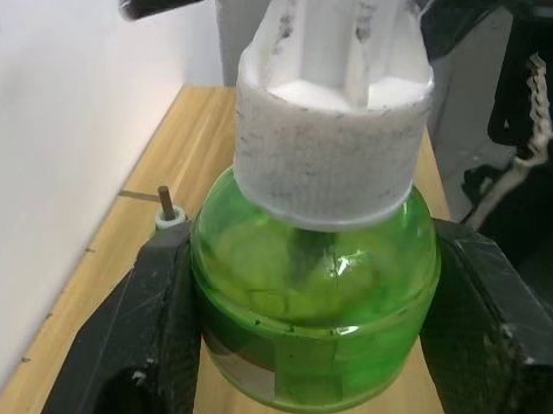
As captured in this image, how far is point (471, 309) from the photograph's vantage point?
6.7 cm

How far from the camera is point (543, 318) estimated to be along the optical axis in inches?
2.43

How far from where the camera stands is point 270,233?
0.067 metres

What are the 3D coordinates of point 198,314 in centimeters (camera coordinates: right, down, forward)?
(-1.3, 1.8, 7.8)

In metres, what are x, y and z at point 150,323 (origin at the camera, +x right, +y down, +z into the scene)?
(-0.017, 0.016, 0.062)

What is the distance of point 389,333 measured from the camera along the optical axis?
0.071 m

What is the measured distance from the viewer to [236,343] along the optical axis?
0.237 feet

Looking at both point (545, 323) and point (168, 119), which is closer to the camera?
point (545, 323)

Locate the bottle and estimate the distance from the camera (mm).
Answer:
(313, 301), 66 mm

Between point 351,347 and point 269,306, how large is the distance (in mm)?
14

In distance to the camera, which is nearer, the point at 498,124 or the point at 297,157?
the point at 297,157

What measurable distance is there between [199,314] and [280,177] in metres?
0.031

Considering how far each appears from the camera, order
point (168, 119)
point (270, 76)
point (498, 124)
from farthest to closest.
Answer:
point (498, 124) > point (168, 119) > point (270, 76)

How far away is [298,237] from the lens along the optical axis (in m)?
0.066

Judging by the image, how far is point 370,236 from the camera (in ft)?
0.217

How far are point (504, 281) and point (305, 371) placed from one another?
32mm

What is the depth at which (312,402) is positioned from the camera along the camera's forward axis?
0.255 feet

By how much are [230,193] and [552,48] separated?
3.187 feet
